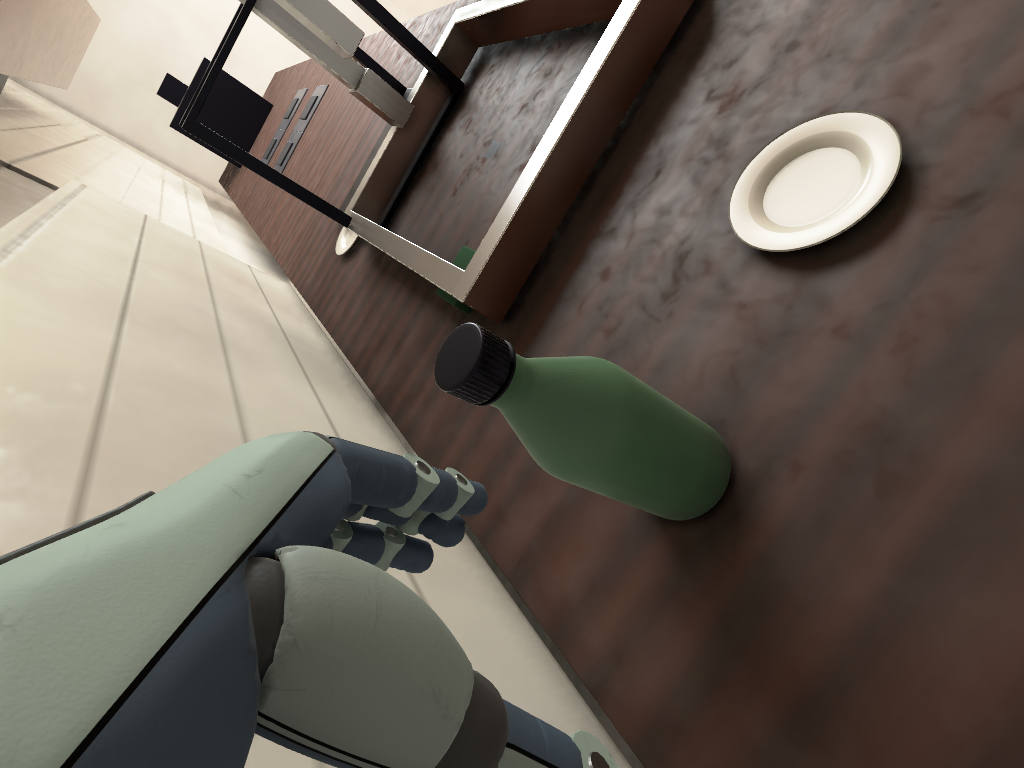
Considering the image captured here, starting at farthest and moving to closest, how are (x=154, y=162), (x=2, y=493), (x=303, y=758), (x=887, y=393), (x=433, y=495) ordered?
1. (x=154, y=162)
2. (x=887, y=393)
3. (x=2, y=493)
4. (x=303, y=758)
5. (x=433, y=495)

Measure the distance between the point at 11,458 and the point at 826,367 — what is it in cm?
46.0

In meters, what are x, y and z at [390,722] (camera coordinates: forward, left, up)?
(0.072, 0.017, -0.047)

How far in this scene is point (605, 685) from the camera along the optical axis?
0.35 metres

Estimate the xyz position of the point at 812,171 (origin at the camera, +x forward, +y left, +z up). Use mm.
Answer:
(375, -215, 152)

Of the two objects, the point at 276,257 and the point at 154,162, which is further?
the point at 154,162

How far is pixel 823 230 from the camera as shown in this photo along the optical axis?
0.35m

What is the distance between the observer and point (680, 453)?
29.9 centimetres

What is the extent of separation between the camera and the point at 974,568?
24.7 centimetres

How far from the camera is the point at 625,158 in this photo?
535 mm

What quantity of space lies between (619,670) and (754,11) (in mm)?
568

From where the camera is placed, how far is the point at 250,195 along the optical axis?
210.0 centimetres

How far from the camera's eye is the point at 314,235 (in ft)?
4.07

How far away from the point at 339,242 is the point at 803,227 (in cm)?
90.0

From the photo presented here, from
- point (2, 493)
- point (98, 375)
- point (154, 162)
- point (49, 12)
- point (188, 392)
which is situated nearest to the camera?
point (2, 493)

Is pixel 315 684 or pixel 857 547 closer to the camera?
pixel 315 684

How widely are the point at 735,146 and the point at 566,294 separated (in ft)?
0.63

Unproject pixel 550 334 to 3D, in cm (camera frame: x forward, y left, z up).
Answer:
(52.0, -3.8, 4.9)

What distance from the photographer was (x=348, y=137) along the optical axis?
1342 mm

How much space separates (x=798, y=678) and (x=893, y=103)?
0.37m

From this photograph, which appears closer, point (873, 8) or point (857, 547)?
point (857, 547)

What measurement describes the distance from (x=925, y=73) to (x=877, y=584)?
1.084 ft

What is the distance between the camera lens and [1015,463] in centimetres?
25.0
